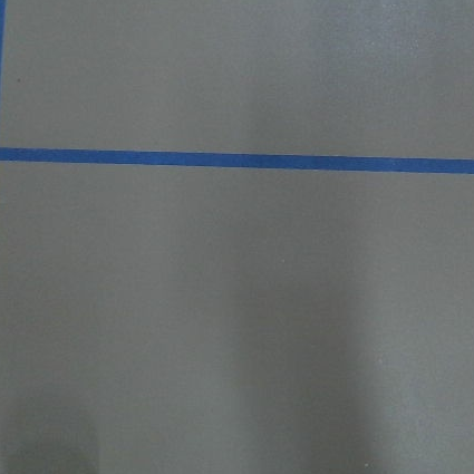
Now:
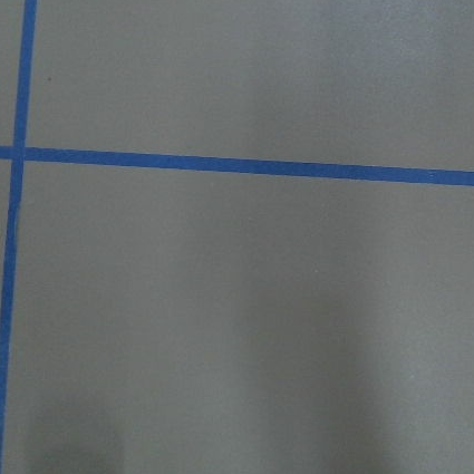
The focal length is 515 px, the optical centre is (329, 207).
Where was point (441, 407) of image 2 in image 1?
[409, 391]
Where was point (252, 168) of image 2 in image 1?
[219, 162]
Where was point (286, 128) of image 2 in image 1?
[251, 122]
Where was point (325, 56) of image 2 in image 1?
[287, 50]
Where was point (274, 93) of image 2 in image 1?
[239, 87]
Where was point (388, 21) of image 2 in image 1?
[348, 15]
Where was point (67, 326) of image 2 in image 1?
[40, 322]
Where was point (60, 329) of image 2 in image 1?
[34, 326]
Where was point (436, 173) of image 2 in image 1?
[398, 161]
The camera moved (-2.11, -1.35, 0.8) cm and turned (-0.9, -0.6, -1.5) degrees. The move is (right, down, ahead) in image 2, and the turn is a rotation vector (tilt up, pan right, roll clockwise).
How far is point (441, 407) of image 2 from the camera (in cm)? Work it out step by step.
Same point in image 1: (409, 391)
Lens distortion: small
Corrected for the turn = (409, 391) rotated by (0.9, 0.6, 1.5) degrees = (409, 384)
Shift in x = 409 − 441 = -32 px
Pixels from centre = 409 − 329 = 80 px
Depth = (focal length × move right − pixels from centre × move ahead) ÷ shift = (515 × (-2.11) − 80 × 0.8) ÷ (-32) = (-1086.65 − 64) ÷ (-32) = -1150.65 ÷ (-32) = 36.0 cm
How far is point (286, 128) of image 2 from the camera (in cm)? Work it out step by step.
Same point in image 1: (251, 122)
Lens distortion: small
Corrected for the turn = (251, 122) rotated by (0.9, 0.6, 1.5) degrees = (259, 112)
Shift in x = 259 − 286 = -27 px
Pixels from centre = 259 − 329 = -70 px
Depth = (focal length × move right − pixels from centre × move ahead) ÷ shift = (515 × (-2.11) − (-70) × 0.8) ÷ (-27) = (-1086.65 − (-56)) ÷ (-27) = -1030.65 ÷ (-27) = 38.2 cm
